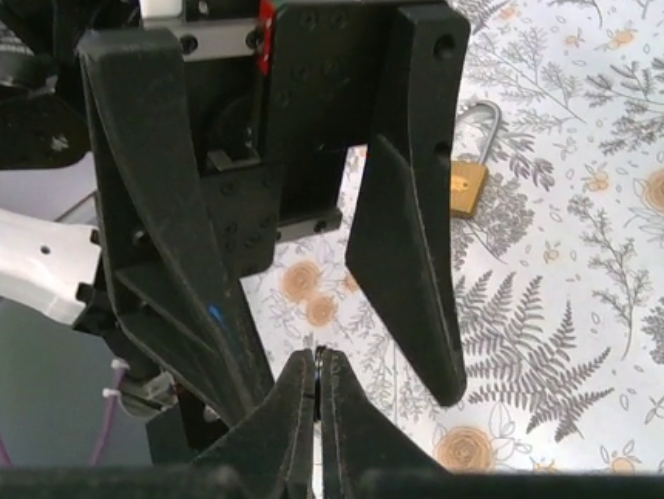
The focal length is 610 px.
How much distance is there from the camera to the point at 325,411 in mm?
102

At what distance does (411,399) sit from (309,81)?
0.31 meters

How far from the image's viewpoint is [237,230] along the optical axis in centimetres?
20.6

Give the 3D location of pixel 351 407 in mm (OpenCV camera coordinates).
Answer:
(3, 27, 101)

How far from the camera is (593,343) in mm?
403

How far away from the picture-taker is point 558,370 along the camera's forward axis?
1.329 ft

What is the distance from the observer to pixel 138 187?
0.494 feet

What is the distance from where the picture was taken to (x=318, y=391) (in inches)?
4.42

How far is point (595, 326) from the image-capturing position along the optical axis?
40.8 centimetres

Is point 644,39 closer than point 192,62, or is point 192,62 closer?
point 192,62

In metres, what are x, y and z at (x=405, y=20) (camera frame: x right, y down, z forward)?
(0.021, -0.065, 0.177)

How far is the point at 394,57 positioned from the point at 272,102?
0.128ft

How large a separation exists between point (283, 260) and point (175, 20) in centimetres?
41.2

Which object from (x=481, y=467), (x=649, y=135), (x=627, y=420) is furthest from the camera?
(x=649, y=135)

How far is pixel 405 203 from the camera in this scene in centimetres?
19.1

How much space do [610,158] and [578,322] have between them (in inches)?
5.31

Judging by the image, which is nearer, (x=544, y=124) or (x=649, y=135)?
(x=649, y=135)

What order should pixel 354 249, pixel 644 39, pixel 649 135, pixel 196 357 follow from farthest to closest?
1. pixel 644 39
2. pixel 649 135
3. pixel 354 249
4. pixel 196 357

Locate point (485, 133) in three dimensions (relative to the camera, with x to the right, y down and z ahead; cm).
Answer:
(13.2, -9.9, 52.9)

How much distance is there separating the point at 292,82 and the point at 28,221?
0.33 meters

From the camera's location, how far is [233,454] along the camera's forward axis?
8.1cm

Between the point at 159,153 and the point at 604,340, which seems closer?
the point at 159,153

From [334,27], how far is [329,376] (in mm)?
103
